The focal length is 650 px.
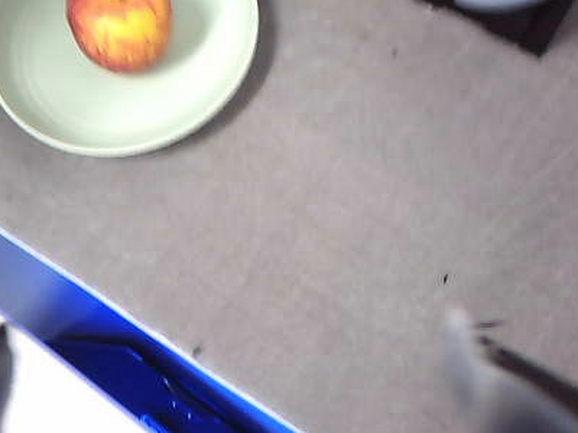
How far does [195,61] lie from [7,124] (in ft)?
0.474

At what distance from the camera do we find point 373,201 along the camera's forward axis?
437 mm

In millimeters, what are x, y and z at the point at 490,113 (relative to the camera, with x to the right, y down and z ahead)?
(135, -70, 453)

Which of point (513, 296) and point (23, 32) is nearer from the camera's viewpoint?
point (513, 296)

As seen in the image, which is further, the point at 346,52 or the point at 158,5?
the point at 346,52

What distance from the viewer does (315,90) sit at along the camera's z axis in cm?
46.3

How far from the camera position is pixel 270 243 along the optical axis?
0.431 meters

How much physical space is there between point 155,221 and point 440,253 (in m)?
0.188

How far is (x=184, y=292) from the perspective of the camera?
0.422 meters

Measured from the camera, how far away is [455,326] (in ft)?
1.352

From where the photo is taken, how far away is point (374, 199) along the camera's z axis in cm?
43.8

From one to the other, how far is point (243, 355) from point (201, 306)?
0.042 m

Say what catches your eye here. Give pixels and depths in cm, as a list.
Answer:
- plate (182, 31): 47.9 cm

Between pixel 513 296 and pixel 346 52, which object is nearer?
pixel 513 296

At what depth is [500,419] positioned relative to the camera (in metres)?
0.115

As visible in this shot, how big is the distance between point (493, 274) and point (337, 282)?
97mm

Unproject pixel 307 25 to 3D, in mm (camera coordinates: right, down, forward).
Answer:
(13, -141, 480)

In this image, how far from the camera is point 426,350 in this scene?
40.8cm
